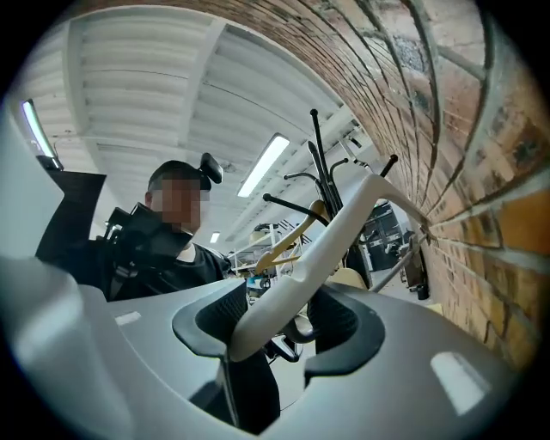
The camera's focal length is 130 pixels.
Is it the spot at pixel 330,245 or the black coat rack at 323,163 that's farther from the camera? The black coat rack at 323,163 is deeper.
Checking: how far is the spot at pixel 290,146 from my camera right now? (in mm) Somewhere near 1830 mm.
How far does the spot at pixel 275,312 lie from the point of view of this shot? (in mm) About 72 mm from the camera.
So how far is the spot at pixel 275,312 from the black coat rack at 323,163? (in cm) Straight line: 40.1 cm.
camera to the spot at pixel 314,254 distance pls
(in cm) Estimated at 8.6 cm.
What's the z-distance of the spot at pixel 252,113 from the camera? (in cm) 126.7 cm, roughly.
